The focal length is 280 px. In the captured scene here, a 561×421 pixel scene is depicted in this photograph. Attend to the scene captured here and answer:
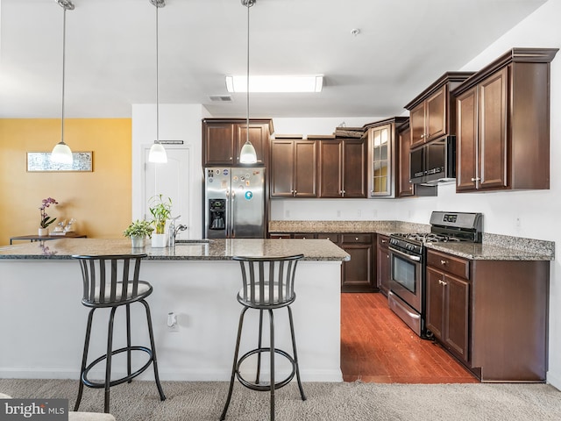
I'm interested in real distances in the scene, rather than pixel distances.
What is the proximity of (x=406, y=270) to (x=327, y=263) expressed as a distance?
4.73 feet

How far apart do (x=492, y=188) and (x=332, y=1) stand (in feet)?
6.23

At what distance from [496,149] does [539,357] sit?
61.8 inches

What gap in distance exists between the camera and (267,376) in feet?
6.74

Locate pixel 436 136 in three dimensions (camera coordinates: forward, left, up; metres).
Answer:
(2.78, -1.57, 0.74)

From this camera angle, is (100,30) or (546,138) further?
(100,30)

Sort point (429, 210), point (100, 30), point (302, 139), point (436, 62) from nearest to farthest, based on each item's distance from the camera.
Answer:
1. point (100, 30)
2. point (436, 62)
3. point (429, 210)
4. point (302, 139)

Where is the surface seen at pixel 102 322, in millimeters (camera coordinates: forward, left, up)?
(2100, 1350, -846)

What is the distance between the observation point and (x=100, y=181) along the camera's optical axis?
4.80m

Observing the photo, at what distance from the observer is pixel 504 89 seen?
2045 millimetres

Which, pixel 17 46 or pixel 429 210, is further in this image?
pixel 429 210

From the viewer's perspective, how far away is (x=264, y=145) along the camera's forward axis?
13.5ft

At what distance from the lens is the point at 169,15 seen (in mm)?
2250

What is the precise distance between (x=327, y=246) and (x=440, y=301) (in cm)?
112

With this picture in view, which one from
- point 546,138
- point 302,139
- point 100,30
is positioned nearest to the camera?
point 546,138

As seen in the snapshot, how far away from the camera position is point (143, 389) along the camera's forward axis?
1.97 metres

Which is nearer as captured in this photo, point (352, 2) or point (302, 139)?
point (352, 2)

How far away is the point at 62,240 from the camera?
273cm

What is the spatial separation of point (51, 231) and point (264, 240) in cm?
418

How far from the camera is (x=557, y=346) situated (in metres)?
1.98

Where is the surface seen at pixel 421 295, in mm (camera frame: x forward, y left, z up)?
(2744, -1392, -837)

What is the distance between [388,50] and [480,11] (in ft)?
2.43

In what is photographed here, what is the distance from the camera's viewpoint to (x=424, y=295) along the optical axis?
272 cm
